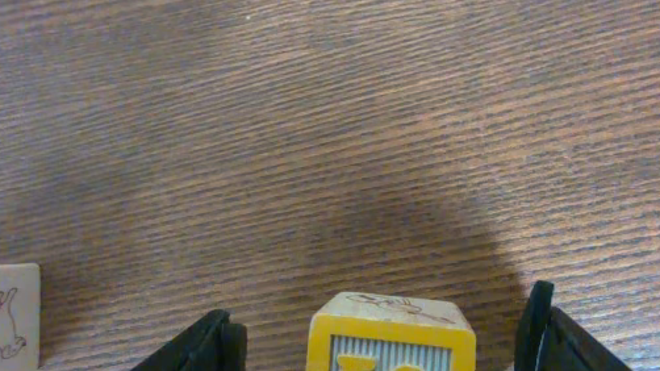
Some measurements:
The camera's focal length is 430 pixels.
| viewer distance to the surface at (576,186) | 10.4 centimetres. |
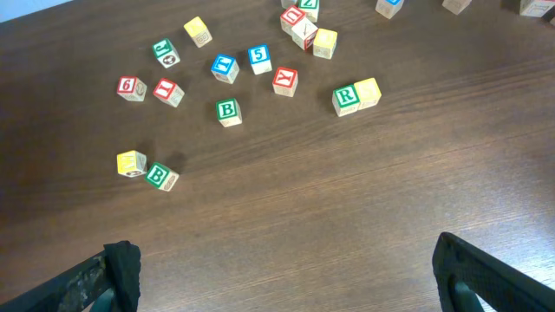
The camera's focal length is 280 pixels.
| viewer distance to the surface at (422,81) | 42.2 centimetres. |
